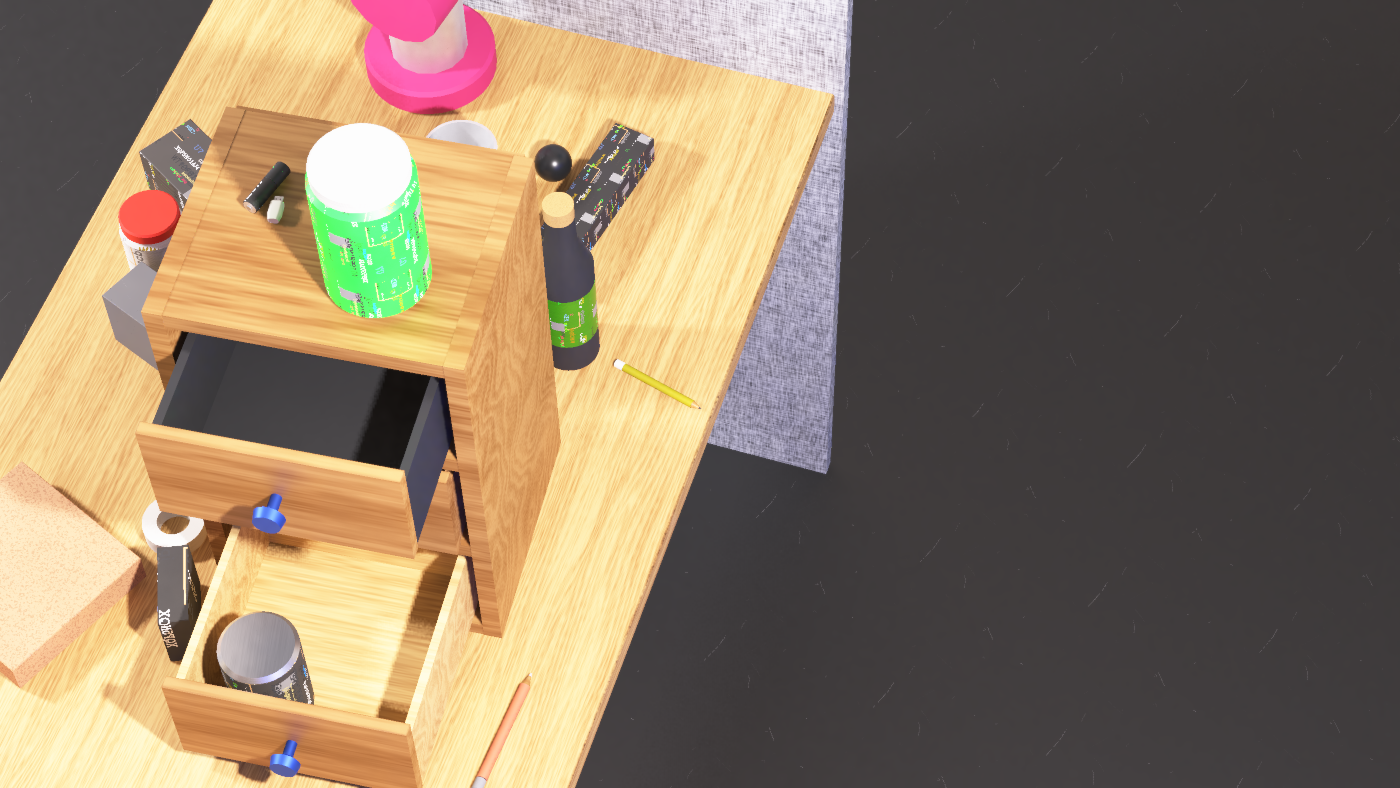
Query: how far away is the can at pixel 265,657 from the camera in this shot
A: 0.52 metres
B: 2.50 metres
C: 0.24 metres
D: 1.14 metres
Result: B
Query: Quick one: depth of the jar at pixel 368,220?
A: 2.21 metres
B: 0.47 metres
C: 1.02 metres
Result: A
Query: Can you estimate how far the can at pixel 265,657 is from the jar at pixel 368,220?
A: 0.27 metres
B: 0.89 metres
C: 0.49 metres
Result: C
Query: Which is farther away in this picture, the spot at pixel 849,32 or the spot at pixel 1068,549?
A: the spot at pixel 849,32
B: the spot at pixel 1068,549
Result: B
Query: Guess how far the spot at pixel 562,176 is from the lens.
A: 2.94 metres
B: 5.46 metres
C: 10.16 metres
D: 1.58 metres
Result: A
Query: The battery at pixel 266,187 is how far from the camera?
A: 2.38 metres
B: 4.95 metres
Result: A
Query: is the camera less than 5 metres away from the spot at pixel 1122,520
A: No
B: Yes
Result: B
